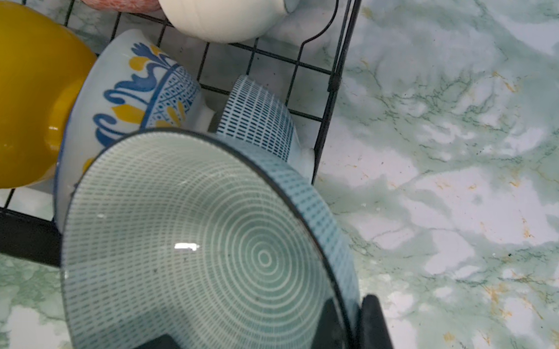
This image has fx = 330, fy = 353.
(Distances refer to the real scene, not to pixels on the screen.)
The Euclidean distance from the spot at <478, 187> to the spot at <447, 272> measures 7.6 cm.
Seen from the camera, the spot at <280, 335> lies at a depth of 14.1 cm.
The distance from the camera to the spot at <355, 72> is 27.5 cm.
